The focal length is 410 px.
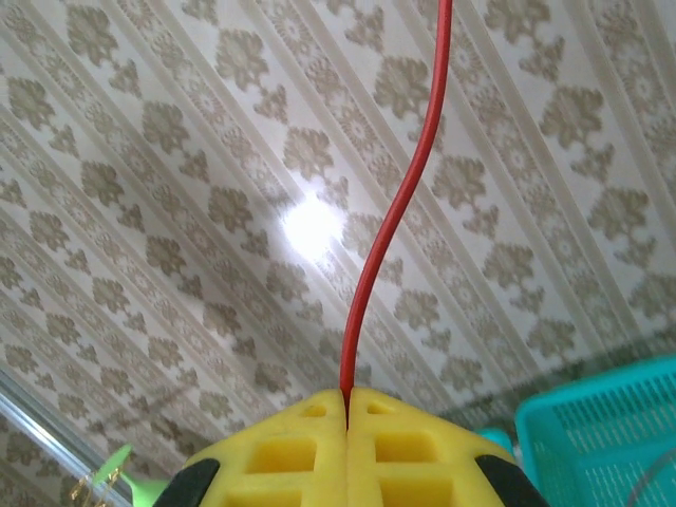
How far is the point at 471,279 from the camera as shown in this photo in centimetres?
56.7

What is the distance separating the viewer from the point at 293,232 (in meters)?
0.58

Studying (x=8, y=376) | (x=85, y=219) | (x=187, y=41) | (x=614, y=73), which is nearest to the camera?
(x=614, y=73)

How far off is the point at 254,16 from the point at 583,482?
72.5 centimetres

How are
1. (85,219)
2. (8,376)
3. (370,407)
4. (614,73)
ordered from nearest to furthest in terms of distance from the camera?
(370,407) → (614,73) → (85,219) → (8,376)

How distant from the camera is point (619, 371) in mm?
540

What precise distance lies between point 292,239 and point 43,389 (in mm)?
642

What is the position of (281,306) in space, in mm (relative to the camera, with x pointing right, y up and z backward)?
(-92, -83, -637)

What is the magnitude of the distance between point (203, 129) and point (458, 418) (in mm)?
589

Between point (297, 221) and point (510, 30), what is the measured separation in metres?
0.34

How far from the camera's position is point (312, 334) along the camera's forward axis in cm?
65.0

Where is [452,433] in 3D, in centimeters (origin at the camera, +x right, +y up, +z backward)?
(1.9, -3.1, -7.0)

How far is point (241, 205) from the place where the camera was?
1.885 ft

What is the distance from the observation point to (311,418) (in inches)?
3.01

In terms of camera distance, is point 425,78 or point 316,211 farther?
point 316,211

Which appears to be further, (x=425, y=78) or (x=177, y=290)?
(x=177, y=290)

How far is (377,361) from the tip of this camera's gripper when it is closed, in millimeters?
579

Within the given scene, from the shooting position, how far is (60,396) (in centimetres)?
81.5

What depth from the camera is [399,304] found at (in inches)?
23.70

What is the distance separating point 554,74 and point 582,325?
33.7 cm

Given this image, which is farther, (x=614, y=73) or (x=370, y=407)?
(x=614, y=73)

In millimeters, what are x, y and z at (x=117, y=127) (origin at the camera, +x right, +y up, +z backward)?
(-302, 170, -553)

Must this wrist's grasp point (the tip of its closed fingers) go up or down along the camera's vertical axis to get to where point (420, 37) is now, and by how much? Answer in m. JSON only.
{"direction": "up", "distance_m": 0.274}

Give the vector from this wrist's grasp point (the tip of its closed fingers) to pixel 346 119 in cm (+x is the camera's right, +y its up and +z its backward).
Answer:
(0.6, 19.8, -40.9)

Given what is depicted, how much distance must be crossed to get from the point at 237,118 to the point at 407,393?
1.603ft

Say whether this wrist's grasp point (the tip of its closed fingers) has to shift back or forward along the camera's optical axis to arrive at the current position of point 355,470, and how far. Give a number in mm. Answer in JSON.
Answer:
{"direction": "back", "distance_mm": 32}

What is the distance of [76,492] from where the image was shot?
2.677 feet
